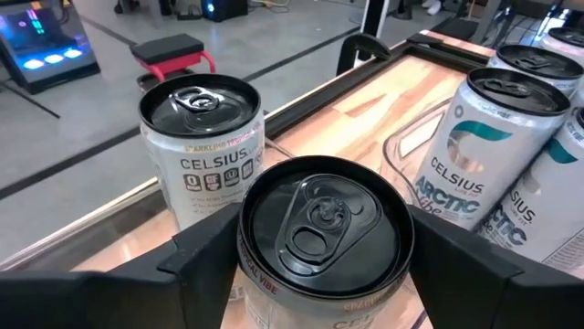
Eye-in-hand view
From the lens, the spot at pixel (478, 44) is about 1.71 m away.
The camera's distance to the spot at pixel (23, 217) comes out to 1.26 m.
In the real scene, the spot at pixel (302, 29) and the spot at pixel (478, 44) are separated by 1.90 m, point to point.
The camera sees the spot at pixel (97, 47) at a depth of 2.51 m.
